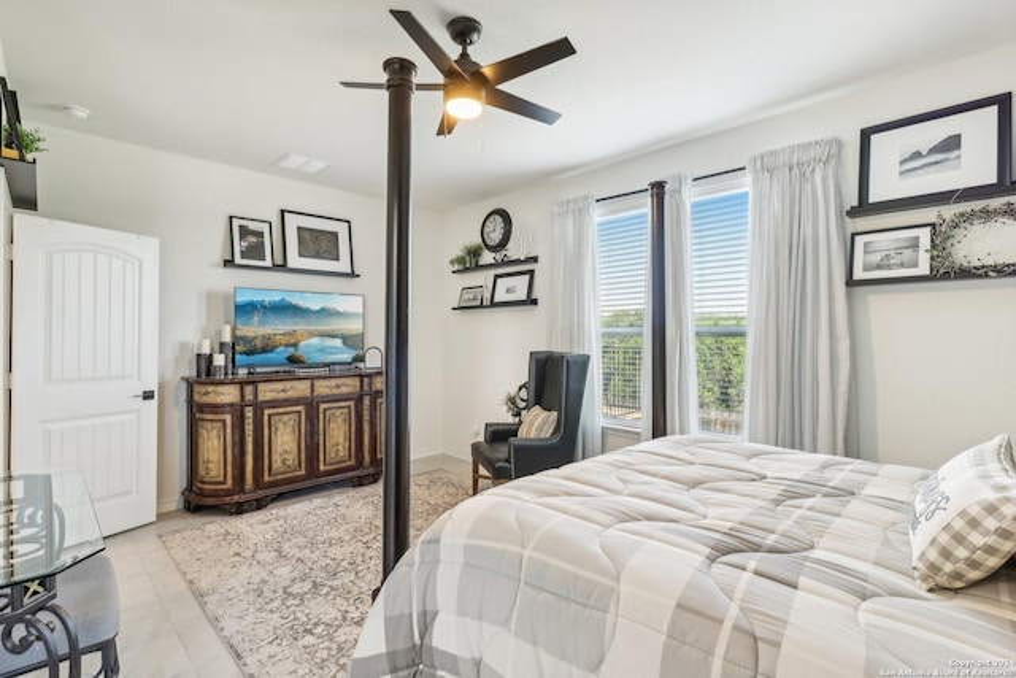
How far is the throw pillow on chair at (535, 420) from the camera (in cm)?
352.3
